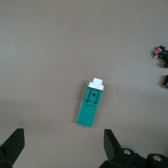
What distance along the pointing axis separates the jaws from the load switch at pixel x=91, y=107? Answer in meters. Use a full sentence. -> The remaining forward travel before the fingers are even with the load switch at pixel x=91, y=107 is 0.202 m.
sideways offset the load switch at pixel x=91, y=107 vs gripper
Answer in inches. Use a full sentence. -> The sideways correction needed to align the end effector with the load switch at pixel x=91, y=107 is 2.4 in right.
